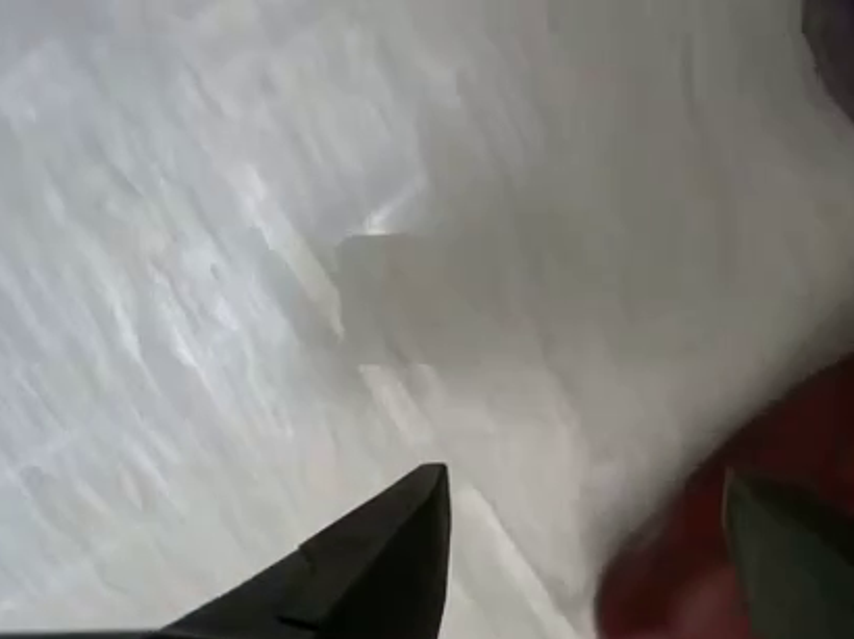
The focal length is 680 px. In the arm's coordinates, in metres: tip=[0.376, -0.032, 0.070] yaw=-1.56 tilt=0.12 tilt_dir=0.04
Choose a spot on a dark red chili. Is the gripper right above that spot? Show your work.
Dark red chili: at (832, 479)
Where the gripper would land: (564, 389)
Gap right in the image ~ 0.063 m
Gap up in the image ~ -0.017 m
Image right, in the arm's axes = (cos(yaw), sin(yaw)) = (cos(-1.56), sin(-1.56)) = (0.011, -1.000)
Image up, in the arm's axes = (-sin(yaw), cos(yaw)) = (1.000, 0.011)
Move = gap right * image right + gap up * image up = 0.063 * (0.011, -1.000) + (-0.017) * (1.000, 0.011) = (-0.016, -0.063) m
New position = tip + move = (0.376, -0.032) + (-0.016, -0.063) = (0.360, -0.095) m
Distance to move = sqrt((-0.016)**2 + (-0.063)**2) = 0.065 m
Lined up (within 0.02 m)? 0.065 >= 0.02, so no
